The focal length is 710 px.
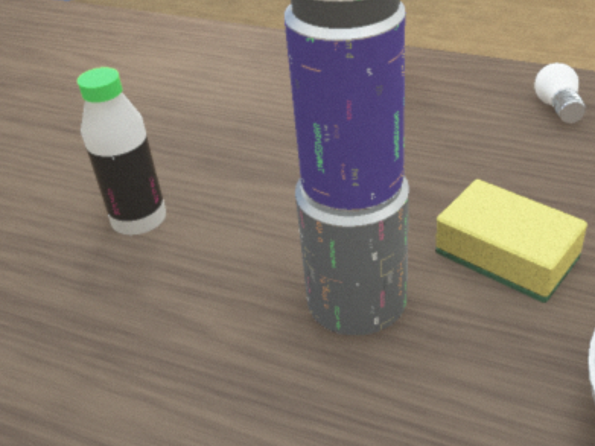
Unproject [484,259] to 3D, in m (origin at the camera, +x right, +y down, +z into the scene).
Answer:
(0.140, 0.027, 0.526)

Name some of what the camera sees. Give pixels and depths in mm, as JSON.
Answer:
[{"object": "bottle", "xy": [119, 154], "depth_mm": 558}, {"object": "sponge", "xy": [510, 239], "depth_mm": 511}, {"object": "can", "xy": [355, 264], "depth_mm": 454}]

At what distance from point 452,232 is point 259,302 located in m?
0.155

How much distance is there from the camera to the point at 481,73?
76.9 cm

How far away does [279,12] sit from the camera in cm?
276.0

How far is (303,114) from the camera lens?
0.403 metres

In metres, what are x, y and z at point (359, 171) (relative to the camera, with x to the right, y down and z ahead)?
(0.037, -0.030, 0.412)

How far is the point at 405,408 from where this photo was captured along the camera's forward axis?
1.496 feet

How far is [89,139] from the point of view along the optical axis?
0.553m

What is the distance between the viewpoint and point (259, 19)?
2.731 metres

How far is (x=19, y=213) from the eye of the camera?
64.7cm

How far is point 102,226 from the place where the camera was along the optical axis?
0.623 metres
